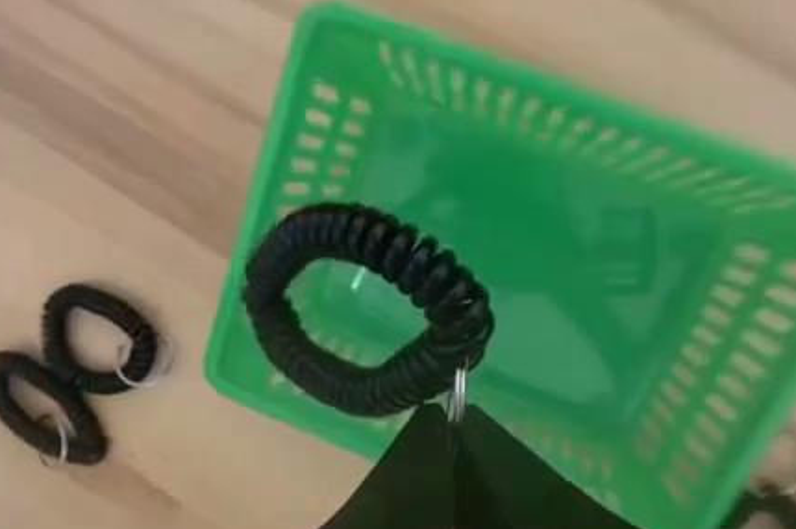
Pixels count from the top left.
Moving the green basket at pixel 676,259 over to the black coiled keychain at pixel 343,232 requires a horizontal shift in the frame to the left.
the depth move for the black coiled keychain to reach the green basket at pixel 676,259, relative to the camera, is farther
